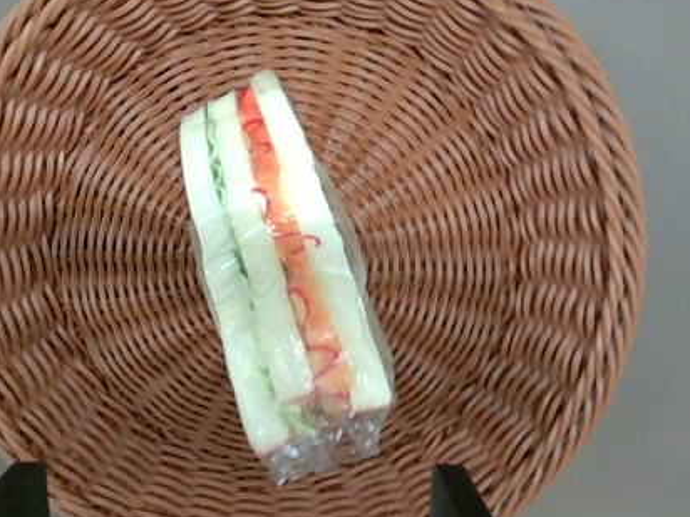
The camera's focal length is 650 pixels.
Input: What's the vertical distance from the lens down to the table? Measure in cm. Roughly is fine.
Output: About 31 cm.
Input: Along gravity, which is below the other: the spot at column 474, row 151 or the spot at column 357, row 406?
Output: The spot at column 474, row 151.
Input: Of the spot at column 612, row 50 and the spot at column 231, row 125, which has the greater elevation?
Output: The spot at column 231, row 125.
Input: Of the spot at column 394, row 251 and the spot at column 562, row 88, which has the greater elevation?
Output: The spot at column 562, row 88.
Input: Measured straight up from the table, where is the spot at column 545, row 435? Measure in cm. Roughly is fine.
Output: About 6 cm.
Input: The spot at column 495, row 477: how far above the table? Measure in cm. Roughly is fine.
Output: About 5 cm.
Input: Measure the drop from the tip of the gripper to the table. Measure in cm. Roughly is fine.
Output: About 16 cm.
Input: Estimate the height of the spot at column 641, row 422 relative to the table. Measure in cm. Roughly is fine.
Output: About 0 cm.
